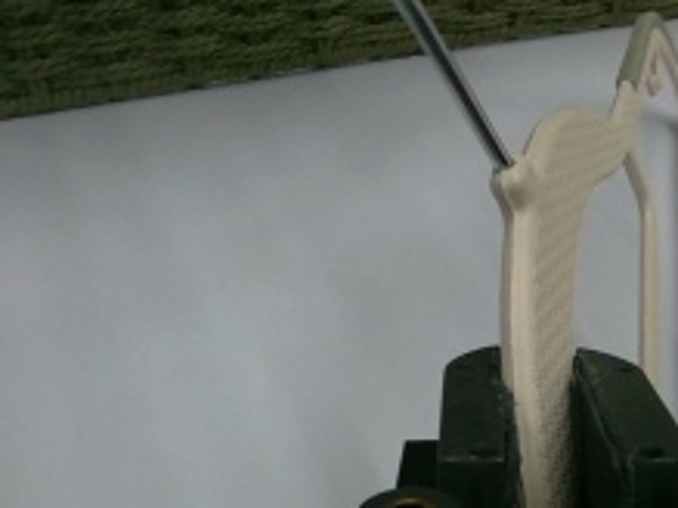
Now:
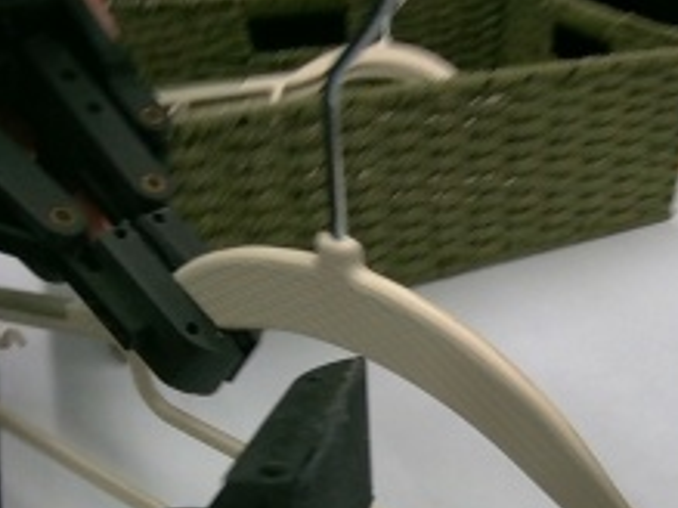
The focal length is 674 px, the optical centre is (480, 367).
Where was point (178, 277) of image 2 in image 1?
moved
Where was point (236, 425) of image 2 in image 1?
[125, 223]
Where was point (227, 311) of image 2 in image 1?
moved
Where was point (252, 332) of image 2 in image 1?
moved
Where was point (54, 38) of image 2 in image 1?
out of view
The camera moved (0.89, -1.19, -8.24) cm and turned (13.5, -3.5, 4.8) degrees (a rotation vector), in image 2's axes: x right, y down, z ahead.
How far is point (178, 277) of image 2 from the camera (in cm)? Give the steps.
In image 1: it moved, so can't triangulate
Estimated depth ≈ 16.0 cm
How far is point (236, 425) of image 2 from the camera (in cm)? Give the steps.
In image 1: (125, 223)
Lens distortion: small
With the camera's turn undone = (125, 223) rotated by (-13.5, 3.5, -4.8) degrees = (178, 413)
Parallax in x = 178 − 236 = -58 px
Pixels from centre = 178 − 480 = -302 px
Depth = (focal length × move right − pixels from centre × move ahead) / parallax = (674 × 0.89 − (-302) × (-8.24)) / (-58) = (599.86 − 2488.48) / (-58) = -1888.62 / (-58) = 32.6 cm
